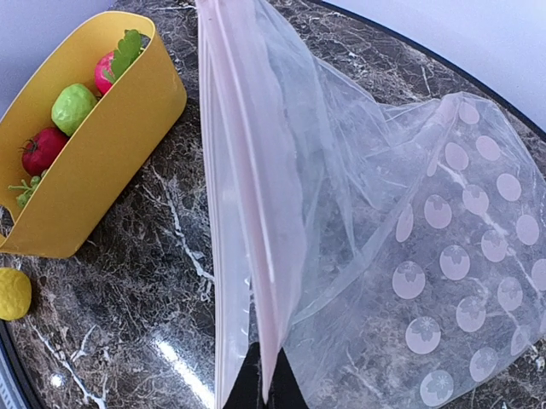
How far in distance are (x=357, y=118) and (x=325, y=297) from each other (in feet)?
0.601

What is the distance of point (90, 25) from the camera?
0.305 meters

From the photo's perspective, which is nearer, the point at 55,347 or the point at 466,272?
the point at 466,272

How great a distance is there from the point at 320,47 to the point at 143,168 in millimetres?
271

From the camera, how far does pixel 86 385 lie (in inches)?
10.34

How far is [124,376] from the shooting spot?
25.9 cm

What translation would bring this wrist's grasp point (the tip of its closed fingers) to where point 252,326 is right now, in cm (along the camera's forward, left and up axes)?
(15.6, 1.2, -5.9)

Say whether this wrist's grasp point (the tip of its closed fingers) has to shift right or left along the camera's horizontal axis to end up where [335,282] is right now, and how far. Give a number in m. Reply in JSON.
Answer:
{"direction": "right", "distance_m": 0.062}

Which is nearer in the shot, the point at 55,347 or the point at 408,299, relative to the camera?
the point at 408,299

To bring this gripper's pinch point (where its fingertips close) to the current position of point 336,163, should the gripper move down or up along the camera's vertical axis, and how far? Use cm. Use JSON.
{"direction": "up", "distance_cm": 9.2}

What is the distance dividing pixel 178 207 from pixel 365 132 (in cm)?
21.2

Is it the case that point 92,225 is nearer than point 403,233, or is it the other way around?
point 403,233

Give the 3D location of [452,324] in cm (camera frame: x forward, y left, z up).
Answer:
(21.1, -16.9, -10.8)

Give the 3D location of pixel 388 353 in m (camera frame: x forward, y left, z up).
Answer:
(0.218, -0.108, -0.130)

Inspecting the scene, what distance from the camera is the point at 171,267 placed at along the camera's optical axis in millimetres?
287

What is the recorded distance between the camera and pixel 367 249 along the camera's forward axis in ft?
0.817

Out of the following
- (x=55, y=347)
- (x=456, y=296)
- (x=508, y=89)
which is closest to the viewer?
(x=456, y=296)

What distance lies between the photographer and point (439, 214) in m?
0.244

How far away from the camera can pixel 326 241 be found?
255mm

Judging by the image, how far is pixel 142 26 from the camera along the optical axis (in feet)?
0.897

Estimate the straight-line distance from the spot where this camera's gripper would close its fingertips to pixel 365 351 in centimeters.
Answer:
17.4

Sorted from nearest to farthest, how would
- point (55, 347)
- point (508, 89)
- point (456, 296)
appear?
point (456, 296) < point (508, 89) < point (55, 347)

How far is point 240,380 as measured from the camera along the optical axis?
68mm

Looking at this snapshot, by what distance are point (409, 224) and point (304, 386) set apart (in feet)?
0.571

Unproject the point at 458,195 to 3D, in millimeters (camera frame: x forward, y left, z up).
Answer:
(245, -190, 9)

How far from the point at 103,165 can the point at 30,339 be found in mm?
297

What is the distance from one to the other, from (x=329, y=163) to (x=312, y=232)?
7.0cm
